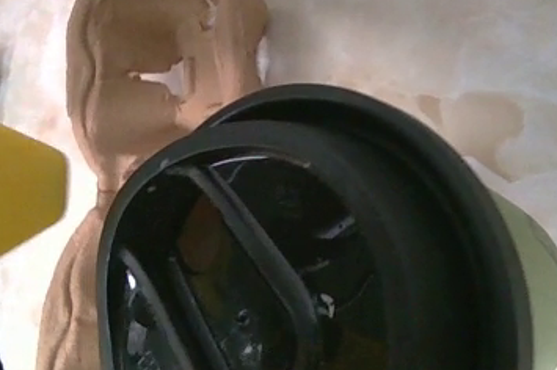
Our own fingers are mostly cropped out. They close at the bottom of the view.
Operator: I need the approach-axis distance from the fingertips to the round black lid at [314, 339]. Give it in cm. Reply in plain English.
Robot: In the gripper's forward direction, the gap from the tips to the round black lid at [314, 339] measures 0.9 cm.
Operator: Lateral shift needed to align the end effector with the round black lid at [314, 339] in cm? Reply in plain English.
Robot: The horizontal offset in the image from the tool tip to the round black lid at [314, 339] is 0.2 cm to the right.
